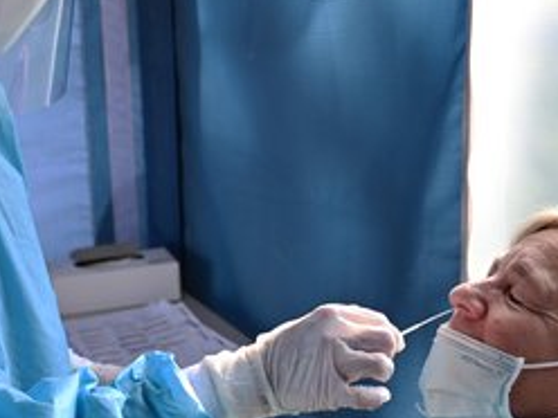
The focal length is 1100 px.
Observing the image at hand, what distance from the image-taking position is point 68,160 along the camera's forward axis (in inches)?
105

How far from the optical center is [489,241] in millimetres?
1606

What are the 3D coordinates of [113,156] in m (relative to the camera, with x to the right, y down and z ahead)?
(-0.41, -0.13, 2.70)

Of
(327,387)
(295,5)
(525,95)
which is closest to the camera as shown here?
(327,387)

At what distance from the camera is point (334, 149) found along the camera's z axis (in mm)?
1909

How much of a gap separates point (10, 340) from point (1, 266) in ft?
0.30

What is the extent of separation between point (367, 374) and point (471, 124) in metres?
0.52

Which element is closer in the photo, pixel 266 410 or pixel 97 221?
pixel 266 410

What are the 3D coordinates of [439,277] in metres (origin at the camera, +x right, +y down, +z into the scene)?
(0.24, 0.10, 1.65)

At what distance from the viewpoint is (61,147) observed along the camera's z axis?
2.64m

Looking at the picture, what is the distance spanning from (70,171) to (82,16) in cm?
38

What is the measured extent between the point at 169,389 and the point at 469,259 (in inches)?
27.5

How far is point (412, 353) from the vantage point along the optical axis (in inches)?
69.1

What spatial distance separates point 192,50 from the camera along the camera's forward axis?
248 centimetres

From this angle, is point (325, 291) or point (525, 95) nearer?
point (525, 95)

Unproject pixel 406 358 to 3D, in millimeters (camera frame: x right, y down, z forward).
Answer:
(204, 241, 1776)

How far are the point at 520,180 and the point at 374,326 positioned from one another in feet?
1.37

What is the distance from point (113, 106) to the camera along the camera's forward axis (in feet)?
8.78

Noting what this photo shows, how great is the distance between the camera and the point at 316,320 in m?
1.22

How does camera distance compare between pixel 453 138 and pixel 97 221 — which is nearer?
pixel 453 138

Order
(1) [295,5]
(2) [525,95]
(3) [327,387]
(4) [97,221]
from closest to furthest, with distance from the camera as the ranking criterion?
(3) [327,387], (2) [525,95], (1) [295,5], (4) [97,221]

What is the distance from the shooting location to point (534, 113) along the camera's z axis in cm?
148

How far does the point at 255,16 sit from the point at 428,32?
612mm
